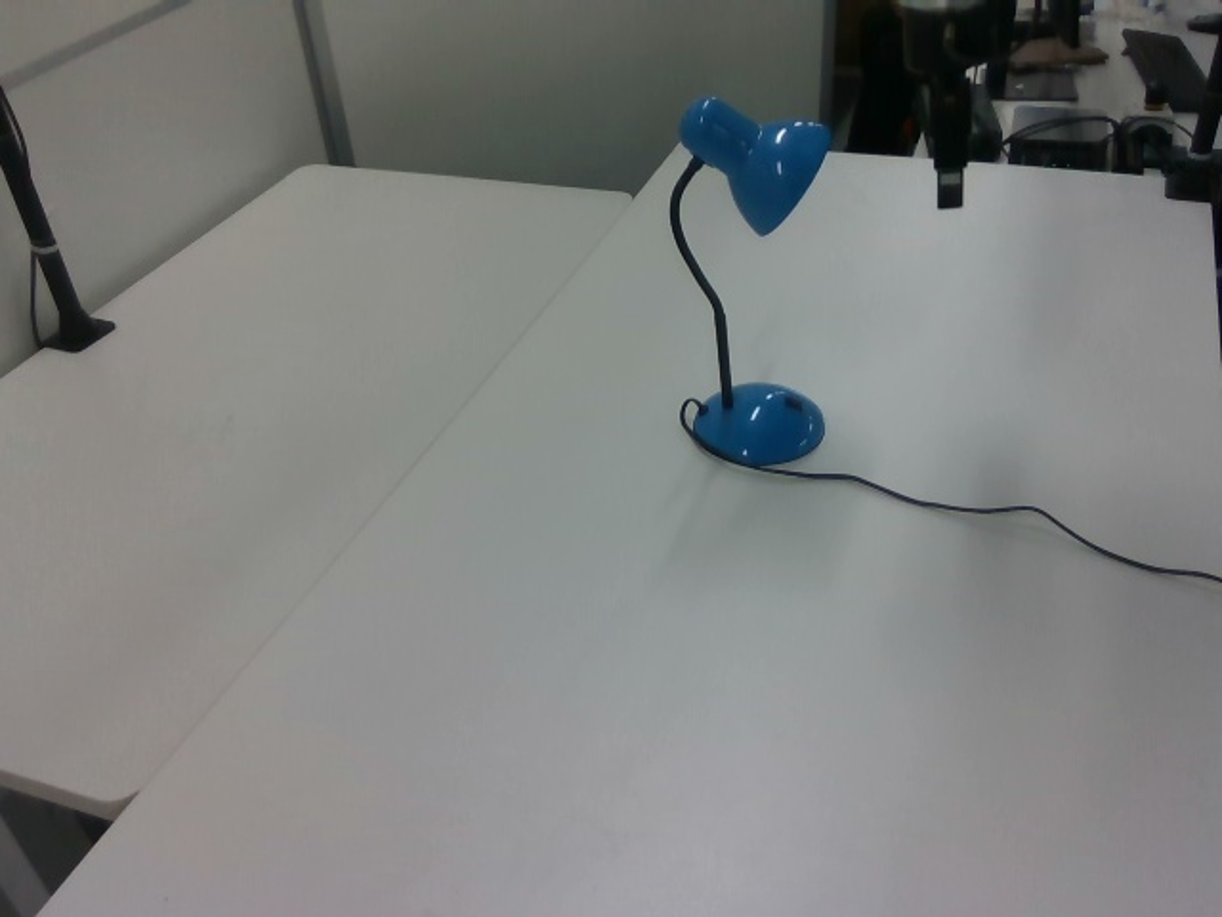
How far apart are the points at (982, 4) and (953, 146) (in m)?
0.149
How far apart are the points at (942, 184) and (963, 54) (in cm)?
10.6
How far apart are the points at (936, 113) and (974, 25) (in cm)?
7.4
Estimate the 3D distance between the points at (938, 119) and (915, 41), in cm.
6.9
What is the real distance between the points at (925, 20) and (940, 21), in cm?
1.3
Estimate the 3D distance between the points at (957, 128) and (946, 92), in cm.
4.0
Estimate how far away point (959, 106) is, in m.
0.942
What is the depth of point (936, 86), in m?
0.969
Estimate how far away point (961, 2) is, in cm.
93.2
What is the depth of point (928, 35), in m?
0.947
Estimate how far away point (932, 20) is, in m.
0.941
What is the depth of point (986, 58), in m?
0.960
